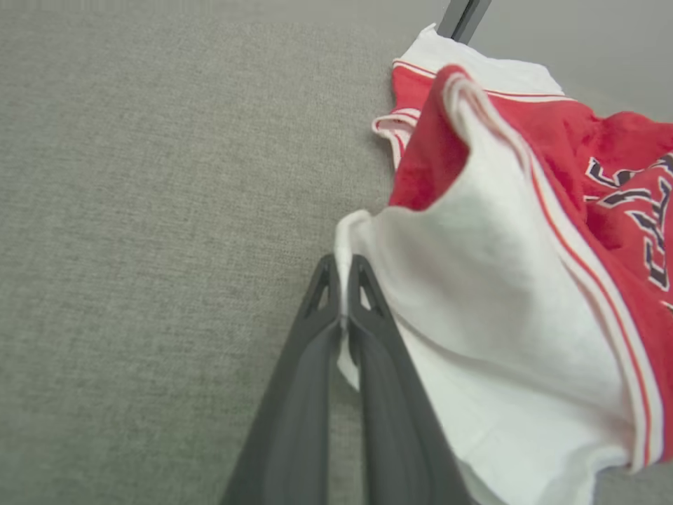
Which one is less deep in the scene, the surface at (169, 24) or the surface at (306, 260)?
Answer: the surface at (306, 260)
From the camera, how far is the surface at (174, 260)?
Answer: roughly 0.131 meters
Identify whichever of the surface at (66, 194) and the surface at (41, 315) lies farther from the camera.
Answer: the surface at (66, 194)
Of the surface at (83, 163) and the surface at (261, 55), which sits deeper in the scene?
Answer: the surface at (261, 55)
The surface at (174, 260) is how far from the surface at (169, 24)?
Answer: roughly 0.175 meters
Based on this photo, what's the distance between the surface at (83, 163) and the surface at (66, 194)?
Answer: roughly 0.017 meters
